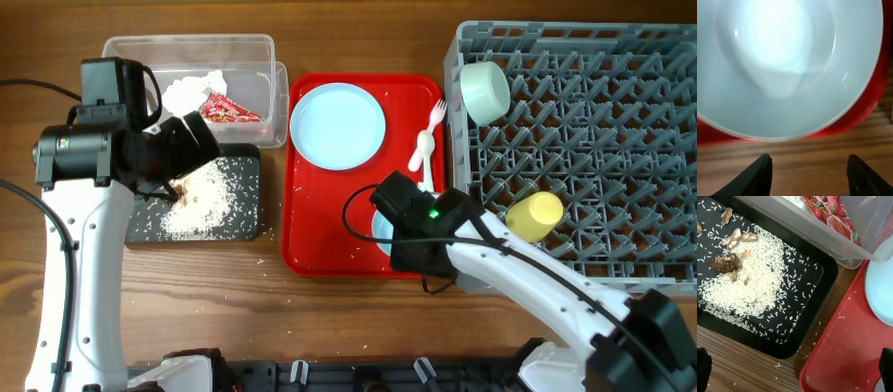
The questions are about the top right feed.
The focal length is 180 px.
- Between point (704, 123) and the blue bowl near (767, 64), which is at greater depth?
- point (704, 123)
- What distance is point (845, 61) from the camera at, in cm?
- roughly 11.8 centimeters
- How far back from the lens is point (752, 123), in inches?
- roughly 4.8 inches
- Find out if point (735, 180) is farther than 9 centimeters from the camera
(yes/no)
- no
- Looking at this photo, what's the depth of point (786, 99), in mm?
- roughly 146 millimeters
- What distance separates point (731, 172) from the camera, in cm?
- roughly 20.0 centimeters
